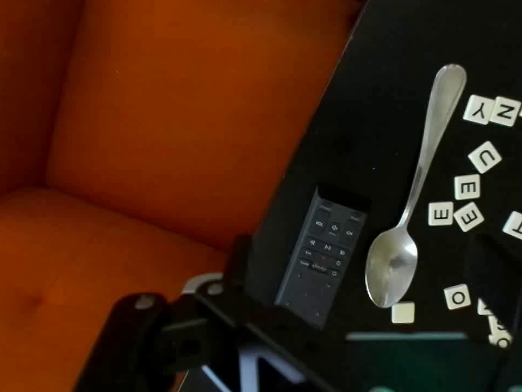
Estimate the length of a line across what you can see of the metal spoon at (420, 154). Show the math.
Actual size ≈ 19.6 cm
Edge pixels: (379, 307), (444, 66)
Size in pixels = √((444 - 379)² + (307 - 66)²) = 250 px
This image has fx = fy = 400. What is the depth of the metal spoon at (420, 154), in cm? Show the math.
Depth = focal length × actual size / size in pixels = 400 × 19.6 / 250 = 31.4 cm
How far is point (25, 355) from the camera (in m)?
0.52
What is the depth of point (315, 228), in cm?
31.7
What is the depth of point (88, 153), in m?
0.77
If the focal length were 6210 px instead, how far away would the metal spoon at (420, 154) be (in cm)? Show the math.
Depth = focal length × actual size / size in pixels = 6210 × 19.6 / 250 = 486.9 cm
